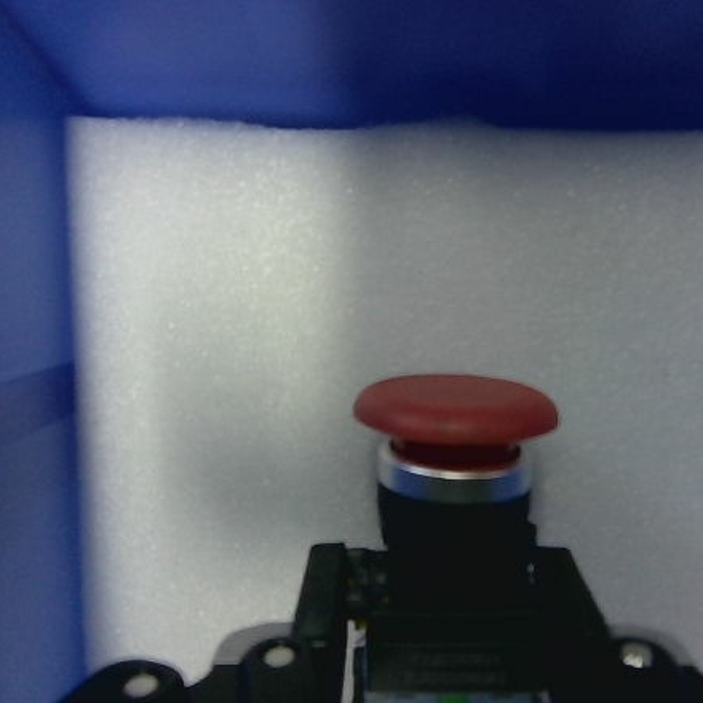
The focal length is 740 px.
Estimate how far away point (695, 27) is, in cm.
13.7
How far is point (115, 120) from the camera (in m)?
0.16
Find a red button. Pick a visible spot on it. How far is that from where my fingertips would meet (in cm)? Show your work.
Where the fingertips would meet: at (449, 588), depth ≈ 16.0 cm
Red button: at (468, 422), depth ≈ 13.9 cm
Ahead = object depth − fingertip depth = 13.9 − 16.0 = -2.1 cm
Right of the fingertips ≈ 0.2 cm
Down from the fingertips ≈ -3.9 cm
Total distance = √(ahead² + right² + down²) = √((-2.1)² + 0.2² + (-3.9)²) = 4.4 cm
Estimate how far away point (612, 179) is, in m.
0.16
